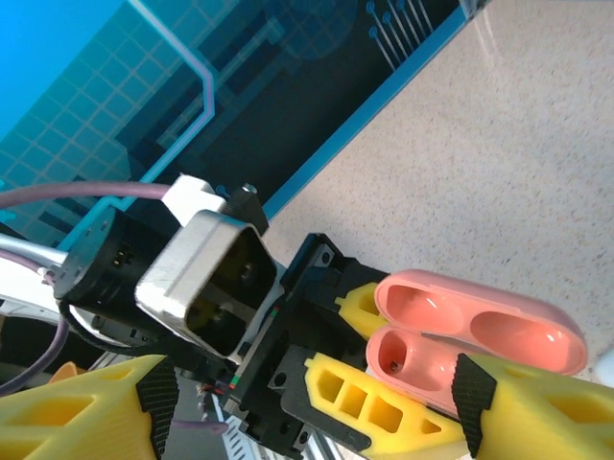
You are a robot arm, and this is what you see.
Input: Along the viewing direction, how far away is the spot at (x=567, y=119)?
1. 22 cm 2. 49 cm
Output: 2
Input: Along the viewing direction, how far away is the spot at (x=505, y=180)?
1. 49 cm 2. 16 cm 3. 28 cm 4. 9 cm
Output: 1
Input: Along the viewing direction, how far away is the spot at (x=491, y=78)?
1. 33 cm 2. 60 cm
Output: 2
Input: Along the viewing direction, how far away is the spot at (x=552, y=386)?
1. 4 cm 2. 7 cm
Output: 2
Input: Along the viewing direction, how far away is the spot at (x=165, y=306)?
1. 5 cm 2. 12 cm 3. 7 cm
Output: 2
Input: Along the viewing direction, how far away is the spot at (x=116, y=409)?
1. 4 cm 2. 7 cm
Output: 2
